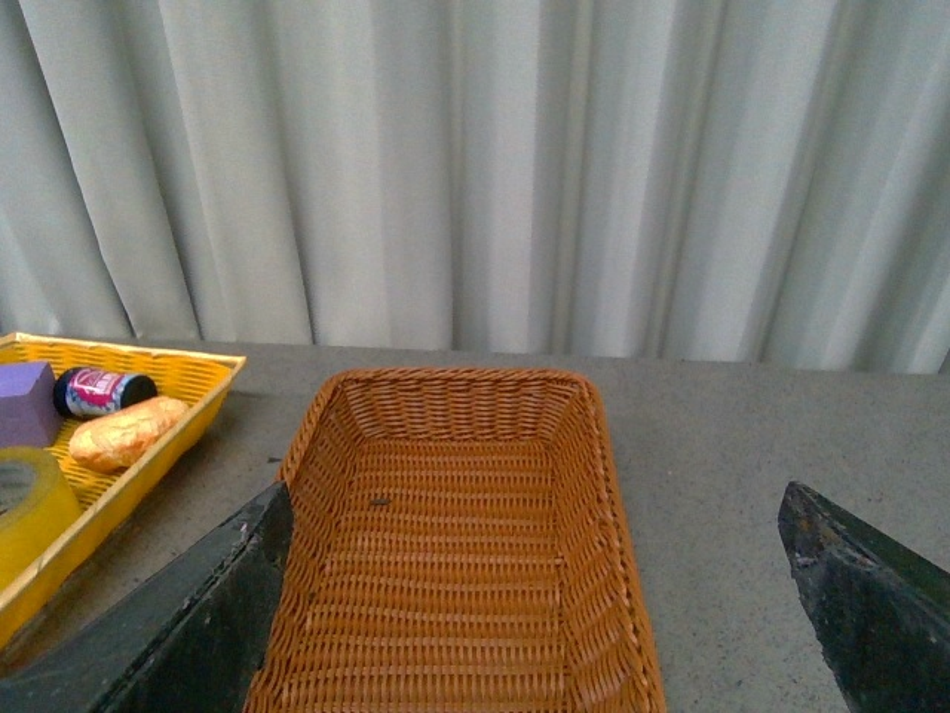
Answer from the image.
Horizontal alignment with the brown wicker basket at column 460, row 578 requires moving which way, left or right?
Left, judging by the image.
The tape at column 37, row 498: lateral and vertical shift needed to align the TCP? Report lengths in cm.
Go 30.0 cm left and 20.3 cm down.
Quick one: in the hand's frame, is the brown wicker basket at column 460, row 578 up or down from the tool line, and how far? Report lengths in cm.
26.1 cm down.
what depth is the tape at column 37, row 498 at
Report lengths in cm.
Around 39.0 cm.
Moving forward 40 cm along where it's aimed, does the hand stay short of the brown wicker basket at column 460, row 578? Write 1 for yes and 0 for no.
0
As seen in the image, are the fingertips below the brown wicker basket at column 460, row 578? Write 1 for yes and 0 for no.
0.
